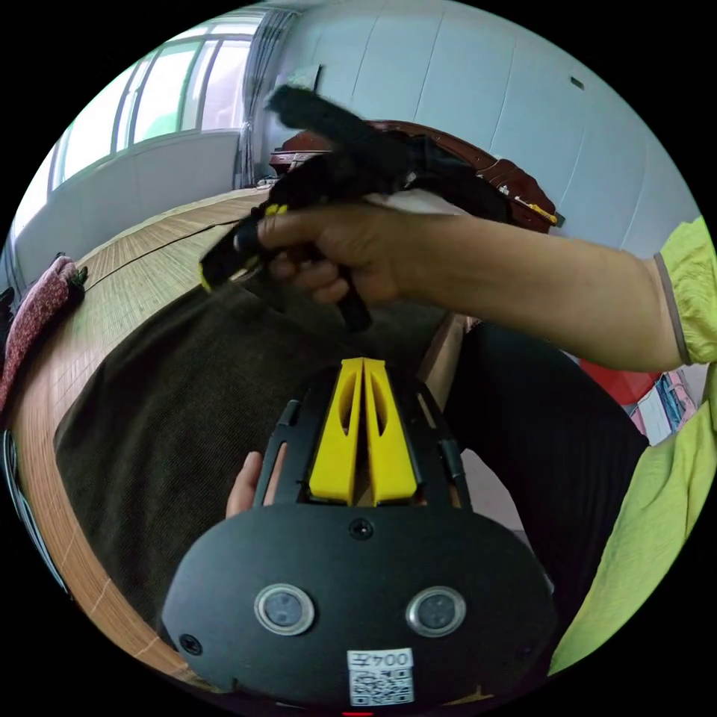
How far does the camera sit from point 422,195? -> 19.7 inches
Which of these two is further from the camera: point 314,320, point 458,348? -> point 458,348
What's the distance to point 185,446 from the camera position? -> 4.4 inches
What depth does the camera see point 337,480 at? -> 2.5 inches
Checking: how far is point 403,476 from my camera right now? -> 2.6 inches
